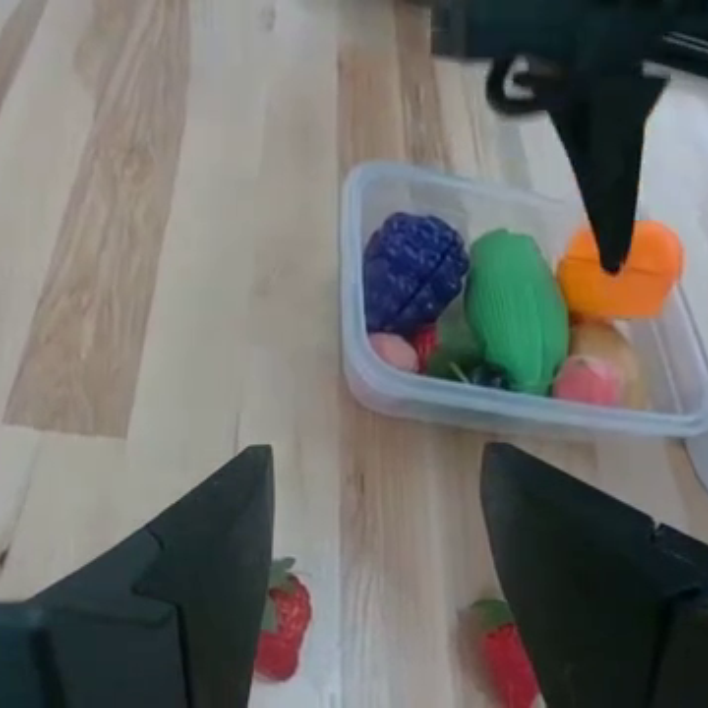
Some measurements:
Along where the gripper points, the separation between its tips and the strawberry at x=288, y=602 is 7cm.
Relative to where the jaws point in the wrist view, the strawberry at x=288, y=602 is 9cm down.
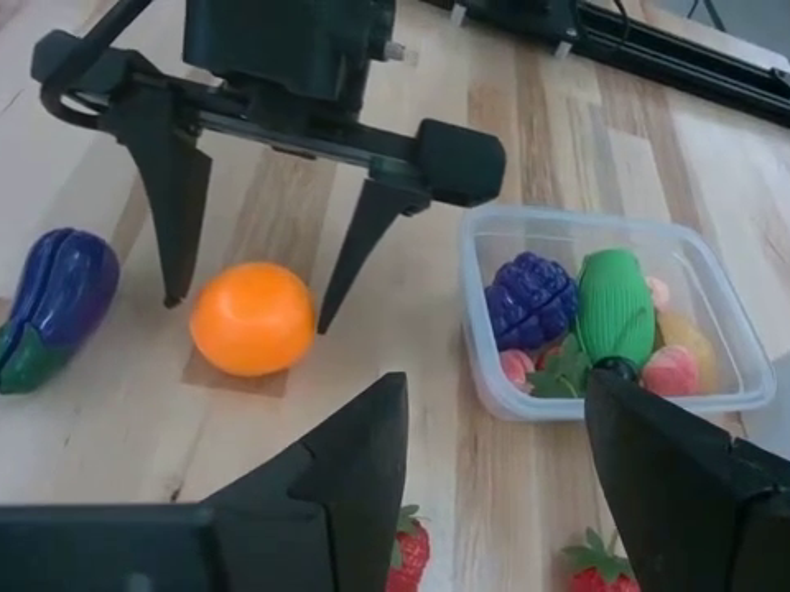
Along where the gripper points, the separation between its tips and the fruit at x=532, y=293 is 17cm.
